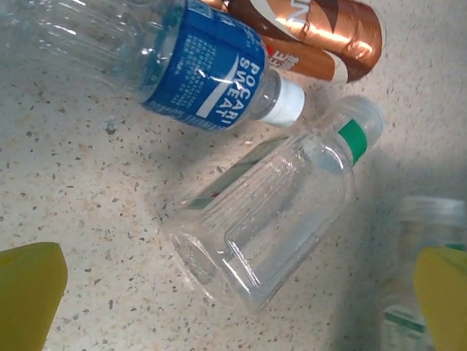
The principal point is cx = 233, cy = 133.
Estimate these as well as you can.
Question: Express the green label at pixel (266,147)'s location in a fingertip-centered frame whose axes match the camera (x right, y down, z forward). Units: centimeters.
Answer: (1.8, -2.6, 11.4)

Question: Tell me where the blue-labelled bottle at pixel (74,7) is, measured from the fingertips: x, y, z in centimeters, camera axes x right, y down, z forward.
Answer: (-6.5, -8.5, 4.6)

